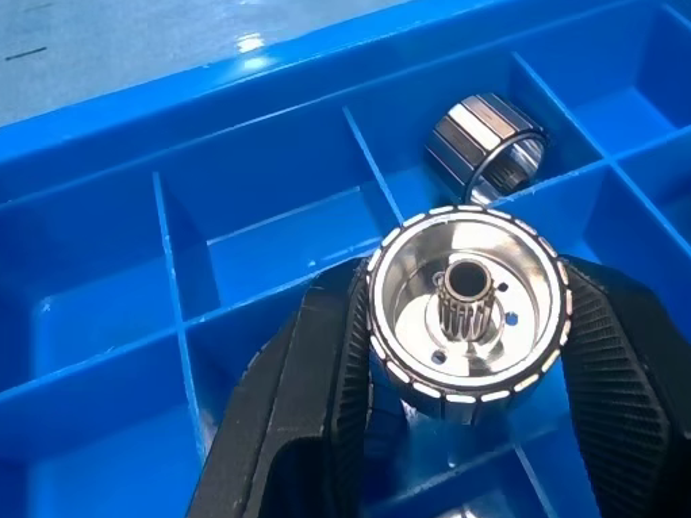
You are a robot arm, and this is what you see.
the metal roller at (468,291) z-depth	8.8 cm.
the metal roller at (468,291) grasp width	3.5 cm.
